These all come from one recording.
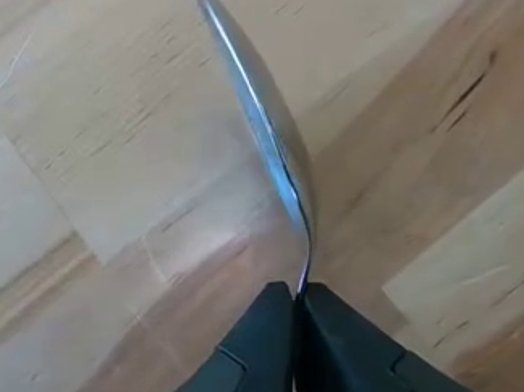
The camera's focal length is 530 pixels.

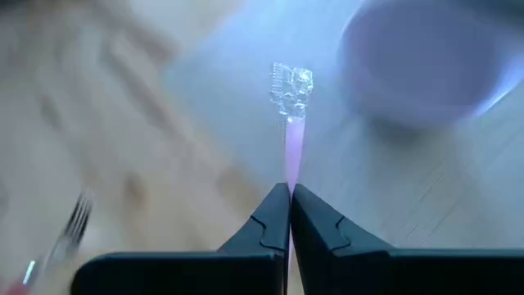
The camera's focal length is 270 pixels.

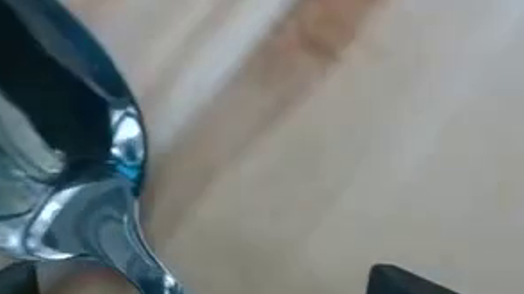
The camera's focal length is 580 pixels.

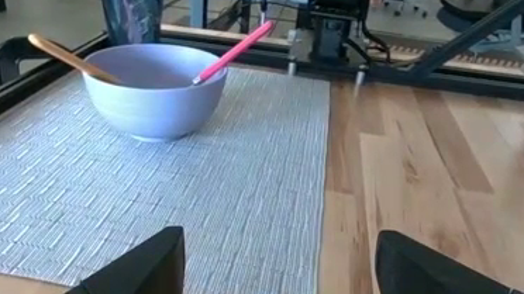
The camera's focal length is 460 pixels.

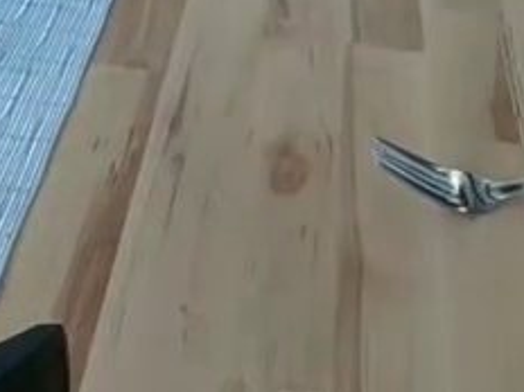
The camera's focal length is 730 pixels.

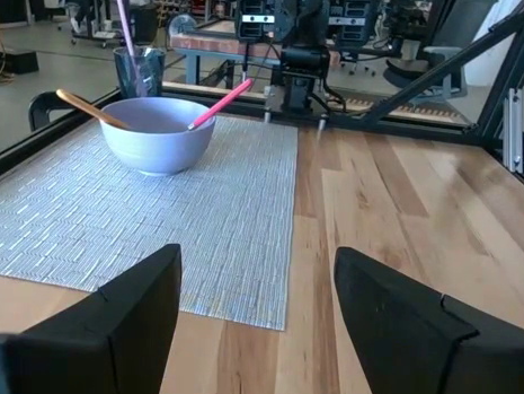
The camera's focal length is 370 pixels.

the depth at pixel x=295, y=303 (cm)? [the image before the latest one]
Around 28.4 cm.
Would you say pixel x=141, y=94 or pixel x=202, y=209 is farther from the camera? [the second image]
Pixel x=141, y=94.
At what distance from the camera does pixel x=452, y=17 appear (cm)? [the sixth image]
Around 249.6 cm.
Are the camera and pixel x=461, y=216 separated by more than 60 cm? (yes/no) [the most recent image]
No.
